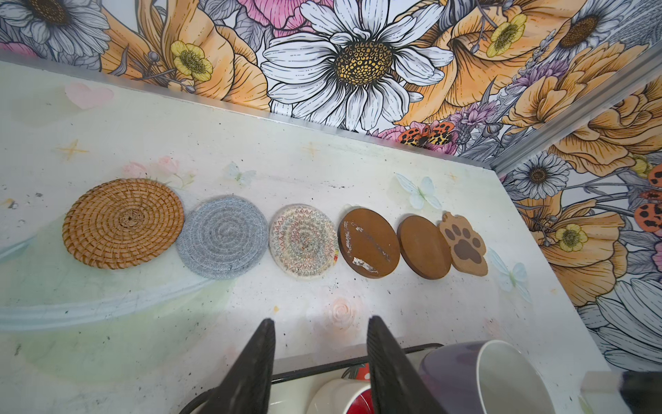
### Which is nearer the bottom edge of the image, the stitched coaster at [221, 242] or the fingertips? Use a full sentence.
The fingertips are nearer the bottom of the image than the stitched coaster at [221, 242].

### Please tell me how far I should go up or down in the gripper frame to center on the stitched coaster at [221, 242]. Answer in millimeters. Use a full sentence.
The gripper's vertical error to the stitched coaster at [221, 242], expressed in its own frame, is 88 mm down.

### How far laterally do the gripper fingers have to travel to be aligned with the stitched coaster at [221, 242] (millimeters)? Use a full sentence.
Relative to the jaws, the side-to-side position of the stitched coaster at [221, 242] is 124 mm to the left.

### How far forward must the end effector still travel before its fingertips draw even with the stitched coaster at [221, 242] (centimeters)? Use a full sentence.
The stitched coaster at [221, 242] lies ahead of the gripper tips, along the gripper axis, by 17.9 cm.

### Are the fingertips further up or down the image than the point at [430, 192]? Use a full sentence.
In the image, the fingertips appear further down.

